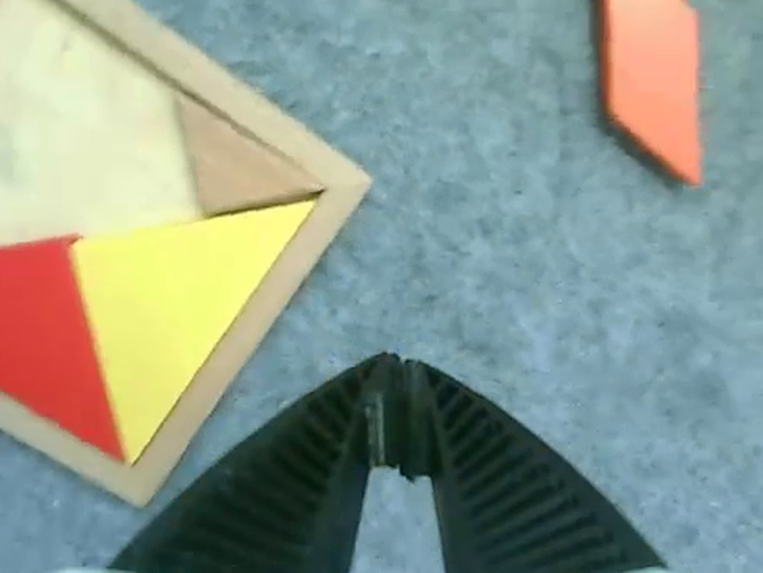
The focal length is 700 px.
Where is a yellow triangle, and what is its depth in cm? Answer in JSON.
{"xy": [166, 289], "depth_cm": 19.9}
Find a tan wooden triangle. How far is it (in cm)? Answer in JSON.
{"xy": [241, 172], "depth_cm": 19.4}
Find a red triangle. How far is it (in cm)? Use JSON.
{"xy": [10, 320], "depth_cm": 20.0}
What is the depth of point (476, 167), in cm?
20.8
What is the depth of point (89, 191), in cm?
20.0
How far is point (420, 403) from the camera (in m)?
0.12
